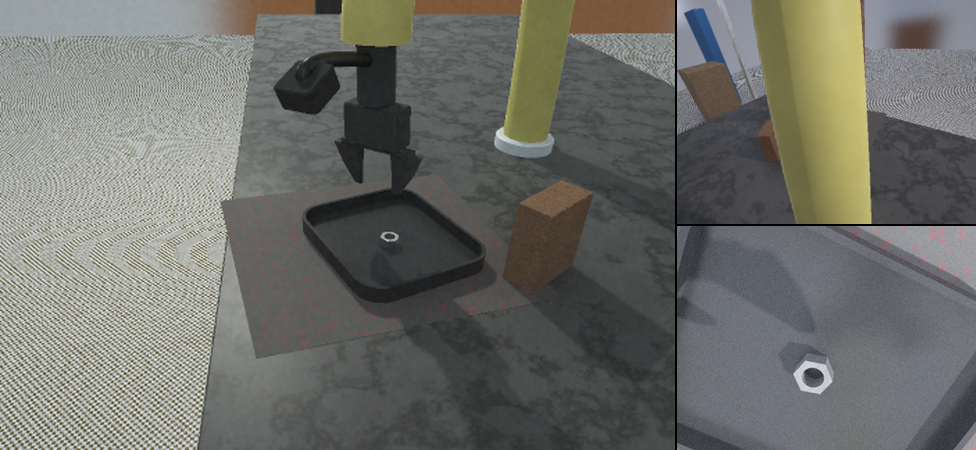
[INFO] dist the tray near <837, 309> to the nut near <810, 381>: 4.6cm
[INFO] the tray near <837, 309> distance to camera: 19.9cm
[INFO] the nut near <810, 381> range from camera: 21.3cm
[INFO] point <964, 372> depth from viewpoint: 20.6cm
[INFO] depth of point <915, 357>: 20.5cm
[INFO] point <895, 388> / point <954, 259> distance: 7.9cm
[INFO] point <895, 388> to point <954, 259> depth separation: 2.9cm
